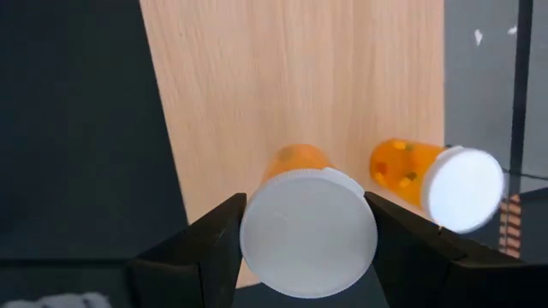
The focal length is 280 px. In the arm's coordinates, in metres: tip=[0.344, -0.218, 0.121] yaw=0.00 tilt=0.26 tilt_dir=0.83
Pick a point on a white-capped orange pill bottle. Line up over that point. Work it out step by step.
White-capped orange pill bottle: at (306, 224)
Where the gripper would land: (301, 202)
Offset right in the image ≈ -0.004 m
Offset up in the image ≈ 0.001 m
Image right, in the arm's axes = (cos(yaw), sin(yaw)) = (cos(0.00), sin(0.00)) = (1.000, 0.000)
Image up, in the arm's axes = (-sin(yaw), cos(yaw)) = (0.000, 1.000)
Move = offset right × image right + offset up × image up = -0.004 × (1.000, 0.000) + 0.001 × (0.000, 1.000) = (-0.004, 0.001) m
Goal = tip + move = (0.344, -0.218) + (-0.004, 0.001) = (0.340, -0.217) m
Distance to move = √((-0.004)² + 0.001²) = 0.004 m
Lined up before moving (within 0.02 m)? 0.004 < 0.02, so yes
